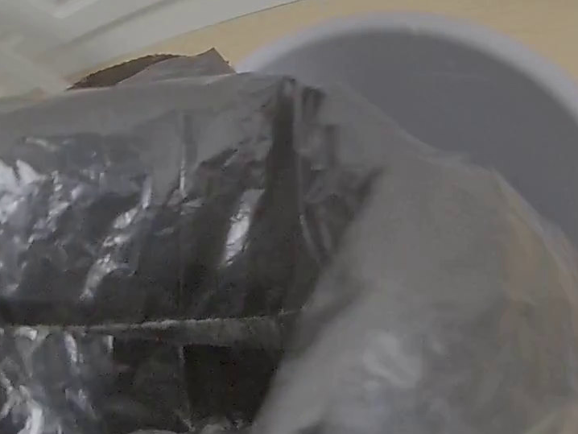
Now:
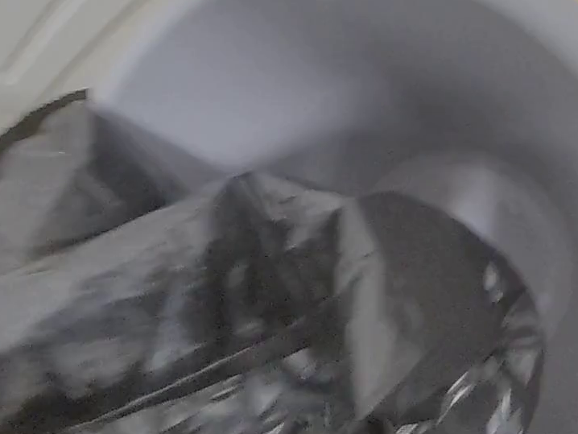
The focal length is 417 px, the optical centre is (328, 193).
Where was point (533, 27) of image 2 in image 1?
out of view
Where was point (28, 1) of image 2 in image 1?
out of view
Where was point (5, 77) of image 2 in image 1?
[56, 9]
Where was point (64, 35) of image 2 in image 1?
out of view
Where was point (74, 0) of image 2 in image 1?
out of view
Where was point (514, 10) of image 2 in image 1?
out of view
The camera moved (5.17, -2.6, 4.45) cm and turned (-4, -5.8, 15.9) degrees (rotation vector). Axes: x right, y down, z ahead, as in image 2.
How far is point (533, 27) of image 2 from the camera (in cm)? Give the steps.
Same point in image 1: out of view, so can't triangulate
Depth by eye ≈ 7.4 cm
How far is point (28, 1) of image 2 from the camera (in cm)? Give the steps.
Same point in image 1: out of view, so can't triangulate
Depth by eye ≈ 36.5 cm
